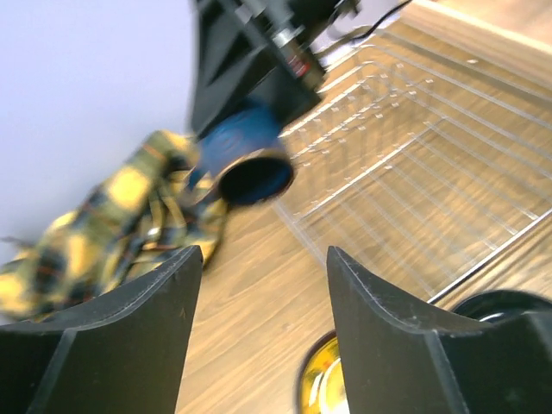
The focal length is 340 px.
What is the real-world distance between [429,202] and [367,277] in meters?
0.403

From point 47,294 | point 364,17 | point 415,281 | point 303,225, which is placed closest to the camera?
point 415,281

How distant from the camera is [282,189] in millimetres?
246

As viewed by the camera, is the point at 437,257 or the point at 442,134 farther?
the point at 442,134

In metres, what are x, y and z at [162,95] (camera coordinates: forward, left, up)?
(0.595, 0.205, 0.205)

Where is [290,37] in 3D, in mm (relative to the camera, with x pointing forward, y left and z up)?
(212, -8, 110)

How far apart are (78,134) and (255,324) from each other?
429 mm

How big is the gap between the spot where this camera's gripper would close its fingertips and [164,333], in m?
0.058

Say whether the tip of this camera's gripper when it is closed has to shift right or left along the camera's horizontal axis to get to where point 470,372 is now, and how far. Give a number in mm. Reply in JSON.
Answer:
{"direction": "right", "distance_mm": 33}

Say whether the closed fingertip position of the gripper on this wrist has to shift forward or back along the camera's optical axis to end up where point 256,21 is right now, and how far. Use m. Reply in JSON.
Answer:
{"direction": "forward", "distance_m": 0.066}

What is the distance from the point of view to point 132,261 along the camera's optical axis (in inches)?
21.00

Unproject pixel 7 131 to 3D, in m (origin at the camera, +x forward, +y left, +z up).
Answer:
(0.505, 0.410, 0.120)

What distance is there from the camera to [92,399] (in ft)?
0.220

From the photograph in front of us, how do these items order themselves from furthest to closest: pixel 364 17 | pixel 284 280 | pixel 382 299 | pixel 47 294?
pixel 364 17 → pixel 47 294 → pixel 284 280 → pixel 382 299

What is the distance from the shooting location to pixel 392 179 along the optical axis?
0.504m

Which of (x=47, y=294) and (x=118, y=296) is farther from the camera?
(x=47, y=294)

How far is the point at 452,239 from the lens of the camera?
426 mm

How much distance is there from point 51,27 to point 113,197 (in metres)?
0.246

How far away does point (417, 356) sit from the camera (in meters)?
0.054

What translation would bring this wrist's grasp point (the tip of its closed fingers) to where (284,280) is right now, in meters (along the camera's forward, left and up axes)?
(0.319, -0.014, -0.077)

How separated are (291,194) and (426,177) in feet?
0.666

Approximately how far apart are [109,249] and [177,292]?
1.583 feet

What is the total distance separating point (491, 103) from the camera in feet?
1.712

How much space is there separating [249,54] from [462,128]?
1.421ft

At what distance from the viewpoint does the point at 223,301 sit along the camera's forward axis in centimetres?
48.0

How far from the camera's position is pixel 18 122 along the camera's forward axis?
50.7 cm

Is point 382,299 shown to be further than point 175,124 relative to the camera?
No
